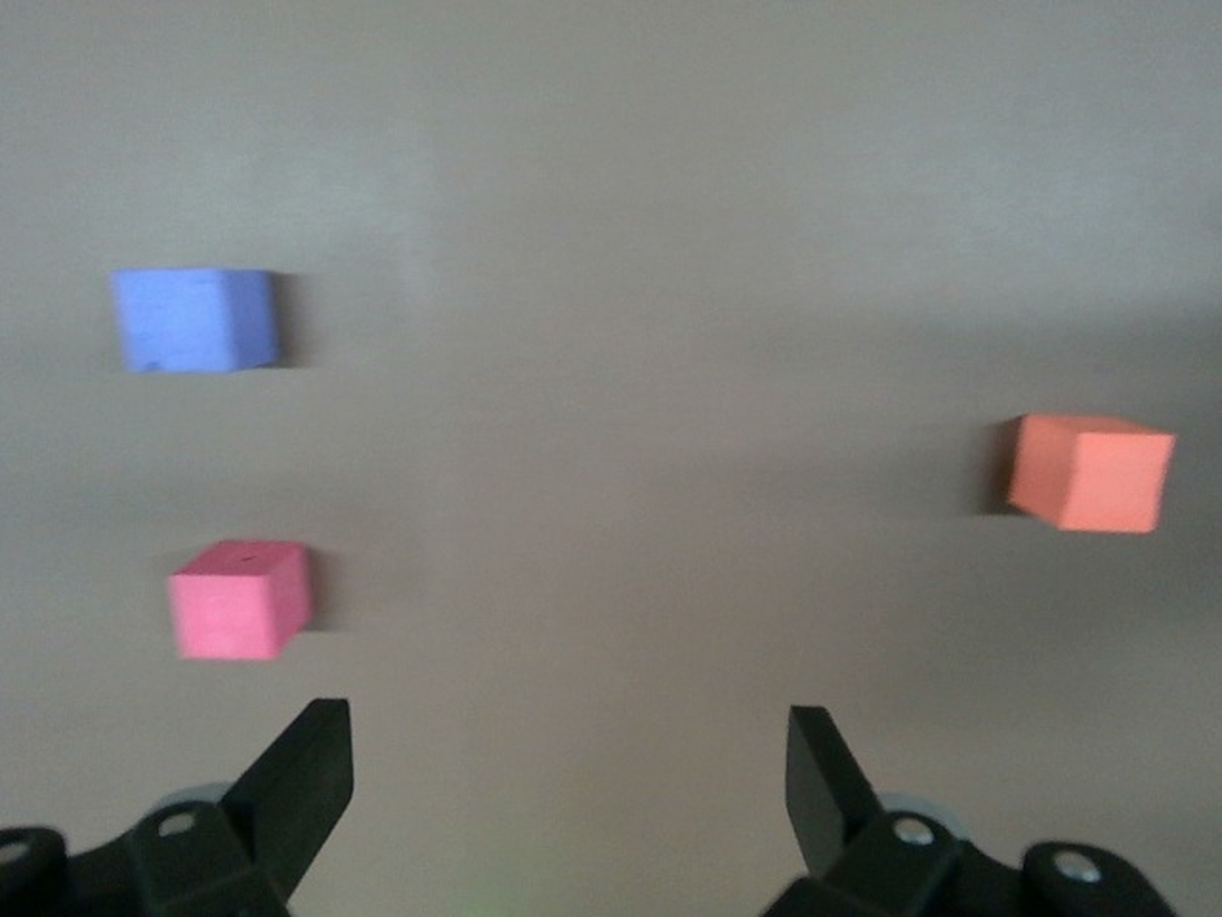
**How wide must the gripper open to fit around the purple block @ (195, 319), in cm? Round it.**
About 6 cm.

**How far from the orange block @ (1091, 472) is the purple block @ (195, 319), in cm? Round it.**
About 54 cm.

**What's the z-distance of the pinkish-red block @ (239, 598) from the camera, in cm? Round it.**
About 47 cm.

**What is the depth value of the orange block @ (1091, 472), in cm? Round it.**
About 45 cm.

